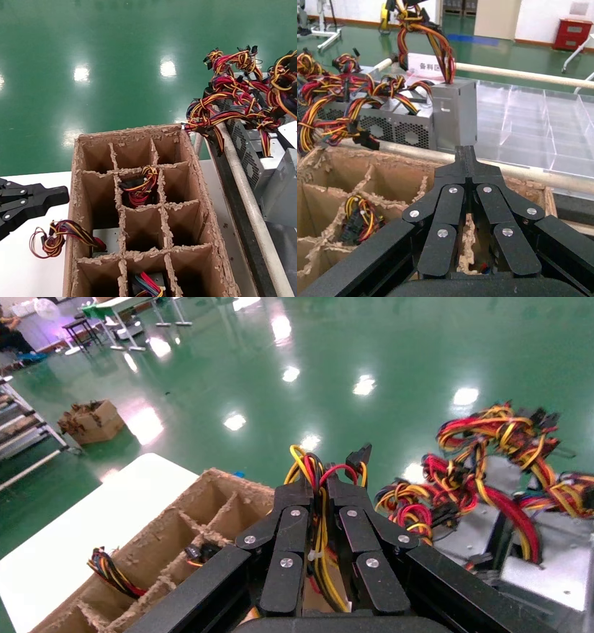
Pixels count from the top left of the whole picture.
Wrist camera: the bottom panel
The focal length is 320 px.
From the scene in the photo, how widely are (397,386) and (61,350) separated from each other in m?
6.271

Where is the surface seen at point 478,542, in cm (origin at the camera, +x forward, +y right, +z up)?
(34.5, 20.1, -8.6)

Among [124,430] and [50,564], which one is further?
[124,430]

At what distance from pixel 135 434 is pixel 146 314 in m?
4.591

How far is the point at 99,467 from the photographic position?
2.636 m

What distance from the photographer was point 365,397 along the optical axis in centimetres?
245.1

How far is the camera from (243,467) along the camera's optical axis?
7.228ft

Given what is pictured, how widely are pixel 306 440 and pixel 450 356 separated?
142.7 cm

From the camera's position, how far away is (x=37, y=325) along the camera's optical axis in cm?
550.9

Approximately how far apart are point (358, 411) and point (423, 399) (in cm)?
45.7

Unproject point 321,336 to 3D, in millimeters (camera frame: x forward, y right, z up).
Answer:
(3515, 280, 1435)

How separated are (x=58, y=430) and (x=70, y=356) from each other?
269.1 centimetres

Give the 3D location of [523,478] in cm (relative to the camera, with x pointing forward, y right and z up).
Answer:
(39.7, 28.9, -1.8)

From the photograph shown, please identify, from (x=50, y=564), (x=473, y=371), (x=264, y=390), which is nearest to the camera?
(x=50, y=564)

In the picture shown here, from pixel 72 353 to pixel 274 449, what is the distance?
5.223 metres

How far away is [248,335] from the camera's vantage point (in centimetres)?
412.8

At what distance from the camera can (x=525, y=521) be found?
0.317m

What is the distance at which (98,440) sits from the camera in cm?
296.9

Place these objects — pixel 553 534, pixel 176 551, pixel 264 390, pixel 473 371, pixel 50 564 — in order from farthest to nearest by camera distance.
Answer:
pixel 264 390 → pixel 473 371 → pixel 50 564 → pixel 176 551 → pixel 553 534

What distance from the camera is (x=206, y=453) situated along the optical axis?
2.424 meters

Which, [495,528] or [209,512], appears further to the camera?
[209,512]

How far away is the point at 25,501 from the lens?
2.520 meters

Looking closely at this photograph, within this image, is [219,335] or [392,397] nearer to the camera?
[392,397]
